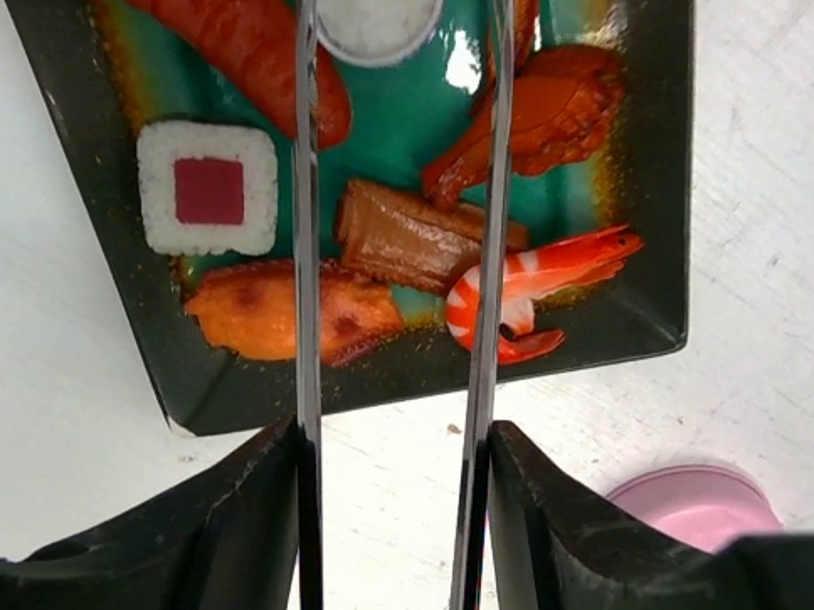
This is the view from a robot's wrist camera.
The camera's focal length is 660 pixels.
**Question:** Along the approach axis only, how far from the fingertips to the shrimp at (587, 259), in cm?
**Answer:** About 9.3 cm.

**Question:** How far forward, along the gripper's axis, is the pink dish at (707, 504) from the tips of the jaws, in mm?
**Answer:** About 60 mm.

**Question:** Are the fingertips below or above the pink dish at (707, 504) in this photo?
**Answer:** Above.

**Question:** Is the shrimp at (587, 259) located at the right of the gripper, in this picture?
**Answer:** Yep.

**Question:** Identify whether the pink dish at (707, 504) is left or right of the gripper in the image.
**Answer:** Right.

